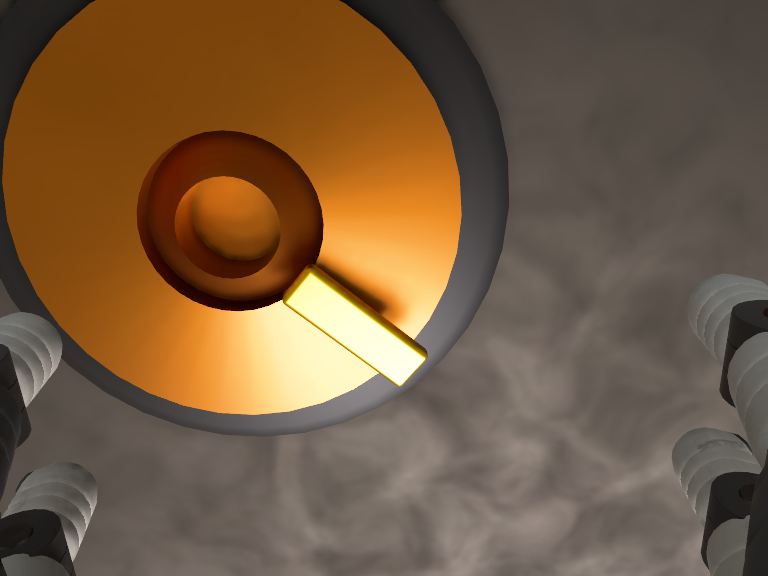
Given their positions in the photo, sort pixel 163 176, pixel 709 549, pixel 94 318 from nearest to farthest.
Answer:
pixel 709 549
pixel 163 176
pixel 94 318

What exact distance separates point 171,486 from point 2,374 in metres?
0.33

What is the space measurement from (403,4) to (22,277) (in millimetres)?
249

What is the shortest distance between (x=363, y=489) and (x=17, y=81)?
1.021 ft

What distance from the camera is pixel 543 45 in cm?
31.7

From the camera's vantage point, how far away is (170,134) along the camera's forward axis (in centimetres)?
27.9

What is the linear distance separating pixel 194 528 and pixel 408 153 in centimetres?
29.7

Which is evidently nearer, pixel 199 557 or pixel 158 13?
pixel 158 13

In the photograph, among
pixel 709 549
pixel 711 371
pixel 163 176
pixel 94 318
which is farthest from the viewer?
pixel 711 371

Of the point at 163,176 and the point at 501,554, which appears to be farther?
the point at 501,554

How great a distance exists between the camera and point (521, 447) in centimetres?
40.1

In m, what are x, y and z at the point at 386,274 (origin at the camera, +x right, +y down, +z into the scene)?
(0.001, -0.007, 0.312)

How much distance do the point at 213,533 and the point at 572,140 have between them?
0.35m

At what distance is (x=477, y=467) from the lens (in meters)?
0.41

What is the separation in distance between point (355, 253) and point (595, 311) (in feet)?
0.53

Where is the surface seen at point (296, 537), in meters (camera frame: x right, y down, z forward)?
(-0.061, 0.174, 0.420)

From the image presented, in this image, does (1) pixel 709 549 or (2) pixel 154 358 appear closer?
(1) pixel 709 549

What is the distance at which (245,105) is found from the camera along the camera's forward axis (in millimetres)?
277

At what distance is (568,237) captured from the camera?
1.158ft

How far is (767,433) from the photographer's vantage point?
0.08 m

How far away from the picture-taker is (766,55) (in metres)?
0.32

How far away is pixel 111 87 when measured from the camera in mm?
277

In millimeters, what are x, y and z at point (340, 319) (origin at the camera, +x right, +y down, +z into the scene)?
(-21, 15, 295)
